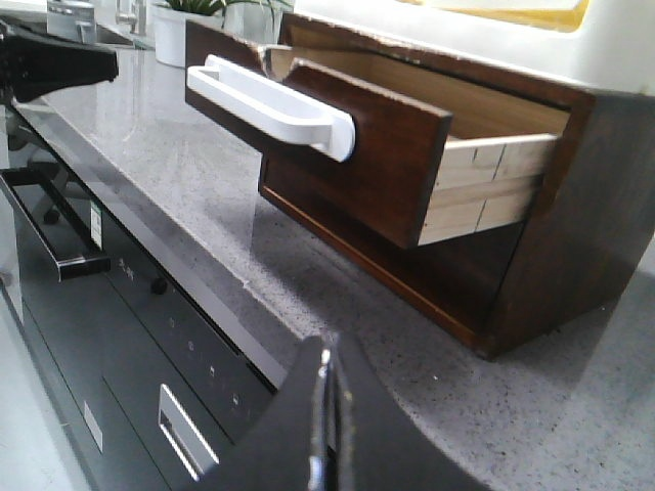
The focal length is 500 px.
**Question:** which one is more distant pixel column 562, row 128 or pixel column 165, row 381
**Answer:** pixel column 165, row 381

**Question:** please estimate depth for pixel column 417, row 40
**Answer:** 41.4 cm

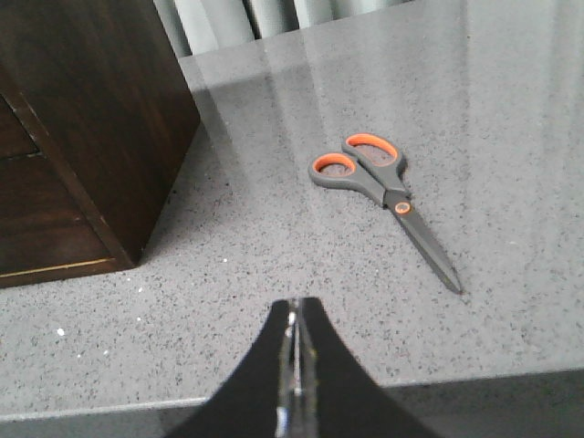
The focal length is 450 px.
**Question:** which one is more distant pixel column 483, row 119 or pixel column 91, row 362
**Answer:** pixel column 483, row 119

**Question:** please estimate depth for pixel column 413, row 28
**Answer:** 62.6 cm

